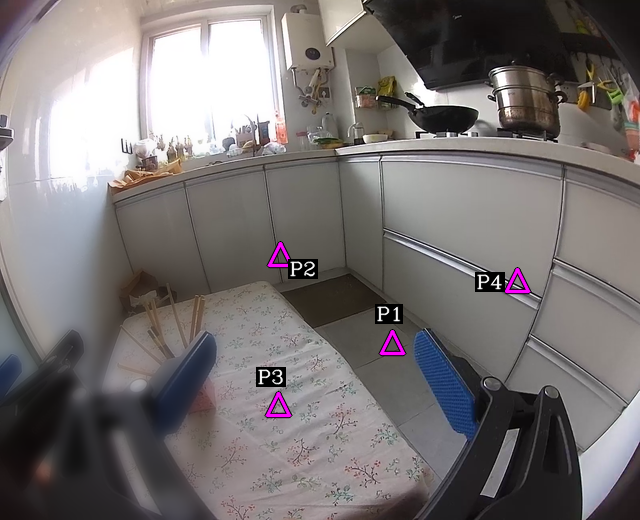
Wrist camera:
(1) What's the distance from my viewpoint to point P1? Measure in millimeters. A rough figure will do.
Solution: 959 mm
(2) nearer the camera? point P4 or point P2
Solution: Point P4
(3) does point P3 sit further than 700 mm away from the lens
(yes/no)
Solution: No
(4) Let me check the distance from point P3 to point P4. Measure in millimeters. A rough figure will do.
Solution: 639 mm
